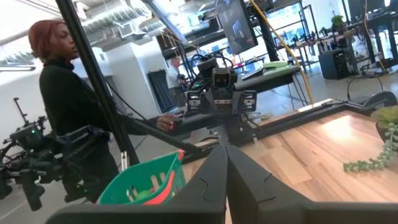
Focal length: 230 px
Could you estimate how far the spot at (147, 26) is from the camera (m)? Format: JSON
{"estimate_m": 5.0}
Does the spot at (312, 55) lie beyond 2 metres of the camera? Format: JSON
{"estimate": true}
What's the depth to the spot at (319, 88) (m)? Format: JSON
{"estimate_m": 4.1}
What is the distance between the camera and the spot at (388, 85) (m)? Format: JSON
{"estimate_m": 3.1}
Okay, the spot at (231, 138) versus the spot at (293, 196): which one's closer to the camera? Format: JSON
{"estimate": "spot at (293, 196)"}
